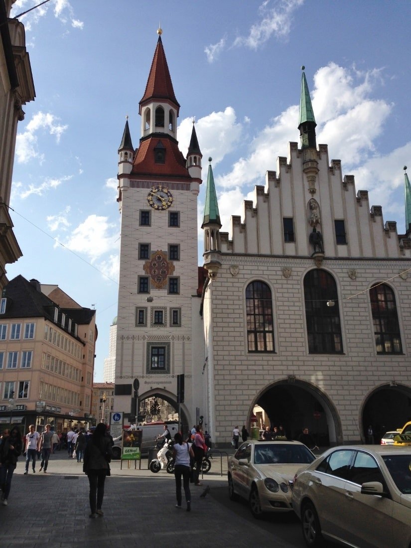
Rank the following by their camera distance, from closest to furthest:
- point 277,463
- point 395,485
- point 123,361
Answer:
point 395,485
point 277,463
point 123,361

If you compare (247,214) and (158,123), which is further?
(158,123)

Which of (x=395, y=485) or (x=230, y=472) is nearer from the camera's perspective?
(x=395, y=485)

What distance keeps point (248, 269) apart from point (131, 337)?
12.4m

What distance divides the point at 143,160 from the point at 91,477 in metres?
39.0

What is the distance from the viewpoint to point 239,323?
1240 inches

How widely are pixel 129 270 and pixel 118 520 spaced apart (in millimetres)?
32857

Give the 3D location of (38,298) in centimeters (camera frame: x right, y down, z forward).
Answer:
(-1701, 246, 5212)

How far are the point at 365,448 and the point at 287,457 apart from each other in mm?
4672

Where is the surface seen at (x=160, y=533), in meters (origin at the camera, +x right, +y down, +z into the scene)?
(-0.74, 4.28, 8.43)

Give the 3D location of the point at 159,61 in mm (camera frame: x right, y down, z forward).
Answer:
(-4911, -22521, 54219)

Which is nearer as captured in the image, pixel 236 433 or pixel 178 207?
pixel 236 433

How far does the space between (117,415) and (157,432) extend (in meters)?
6.06

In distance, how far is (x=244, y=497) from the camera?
11164 mm

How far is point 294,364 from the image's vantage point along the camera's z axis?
103 ft

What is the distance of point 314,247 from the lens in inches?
1324

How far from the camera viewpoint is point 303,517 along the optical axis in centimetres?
798

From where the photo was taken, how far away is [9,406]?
118 ft

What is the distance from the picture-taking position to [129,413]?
127 ft

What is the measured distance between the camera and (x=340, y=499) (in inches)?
272

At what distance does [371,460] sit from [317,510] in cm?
141

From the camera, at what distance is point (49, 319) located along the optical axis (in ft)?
162

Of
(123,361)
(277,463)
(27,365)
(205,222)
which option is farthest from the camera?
(27,365)
